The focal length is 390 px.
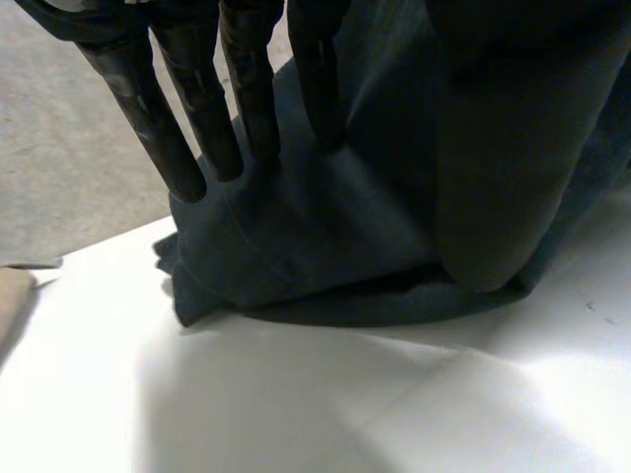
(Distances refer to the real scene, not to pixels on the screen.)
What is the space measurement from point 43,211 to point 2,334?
35.7 centimetres

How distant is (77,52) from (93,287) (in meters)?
0.37

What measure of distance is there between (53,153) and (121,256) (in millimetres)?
232

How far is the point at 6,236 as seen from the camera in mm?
495

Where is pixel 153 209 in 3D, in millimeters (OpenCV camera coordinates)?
(-246, -46, 581)

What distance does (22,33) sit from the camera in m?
0.47

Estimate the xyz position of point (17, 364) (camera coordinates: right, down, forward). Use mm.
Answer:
(-159, 66, 203)

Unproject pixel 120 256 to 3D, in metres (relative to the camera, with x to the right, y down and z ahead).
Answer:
(-0.200, 0.017, 0.393)

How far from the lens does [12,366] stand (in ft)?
0.67

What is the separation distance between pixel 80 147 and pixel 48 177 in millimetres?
57

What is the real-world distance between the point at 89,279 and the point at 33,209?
0.832ft

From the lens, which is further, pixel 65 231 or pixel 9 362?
pixel 65 231

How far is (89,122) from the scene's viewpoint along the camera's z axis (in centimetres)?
52.3

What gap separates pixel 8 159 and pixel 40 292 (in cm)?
26.1

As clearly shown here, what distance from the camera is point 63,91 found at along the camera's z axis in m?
0.50

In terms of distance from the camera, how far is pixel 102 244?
1.675 ft

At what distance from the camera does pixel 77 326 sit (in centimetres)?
23.4

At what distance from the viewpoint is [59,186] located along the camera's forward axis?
51.7 centimetres

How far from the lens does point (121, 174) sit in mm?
553
